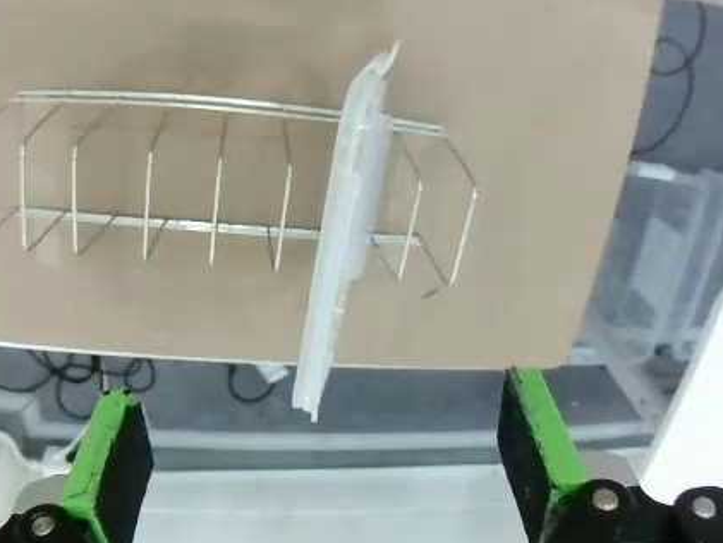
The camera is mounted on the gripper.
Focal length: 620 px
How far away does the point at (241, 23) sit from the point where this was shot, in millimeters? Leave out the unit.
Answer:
385
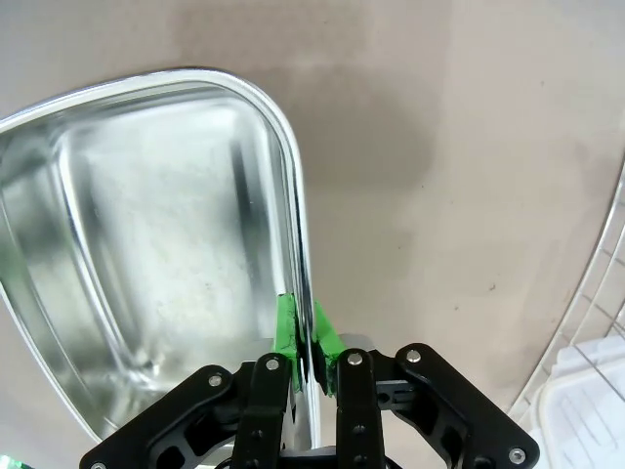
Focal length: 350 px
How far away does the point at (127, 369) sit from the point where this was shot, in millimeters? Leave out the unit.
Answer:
186
